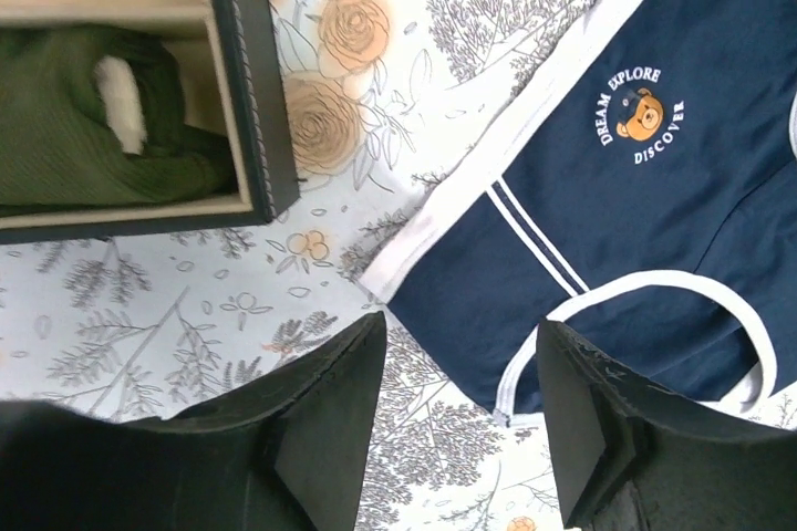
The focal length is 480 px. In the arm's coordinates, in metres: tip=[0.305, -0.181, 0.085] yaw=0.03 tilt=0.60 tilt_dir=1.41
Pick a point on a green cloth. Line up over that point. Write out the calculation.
Green cloth: at (65, 168)
Where the gripper would land: (442, 266)
Gap right in the image ~ -0.112 m
Gap up in the image ~ 0.049 m
Image right, in the arm's axes = (cos(yaw), sin(yaw)) = (cos(0.03), sin(0.03)) = (1.000, 0.030)
Image up, in the arm's axes = (-sin(yaw), cos(yaw)) = (-0.030, 1.000)
Move = gap right * image right + gap up * image up = -0.112 * (1.000, 0.030) + 0.049 * (-0.030, 1.000) = (-0.113, 0.046) m
Target = tip + move = (0.305, -0.181) + (-0.113, 0.046) = (0.192, -0.135) m
Distance to move = sqrt((-0.113)**2 + 0.046**2) = 0.122 m
Lined up already (within 0.02 m)? 0.122 >= 0.02, so no
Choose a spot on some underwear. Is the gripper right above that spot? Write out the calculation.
Underwear: at (681, 207)
Where the gripper would land: (442, 266)
Gap right in the image ~ 0.111 m
Gap up in the image ~ 0.026 m
Image right, in the arm's axes = (cos(yaw), sin(yaw)) = (cos(0.03), sin(0.03)) = (1.000, 0.030)
Image up, in the arm's axes = (-sin(yaw), cos(yaw)) = (-0.030, 1.000)
Move = gap right * image right + gap up * image up = 0.111 * (1.000, 0.030) + 0.026 * (-0.030, 1.000) = (0.110, 0.029) m
Target = tip + move = (0.305, -0.181) + (0.110, 0.029) = (0.415, -0.152) m
Distance to move = sqrt(0.110**2 + 0.029**2) = 0.114 m
Lined up (within 0.02 m)? 0.114 >= 0.02, so no
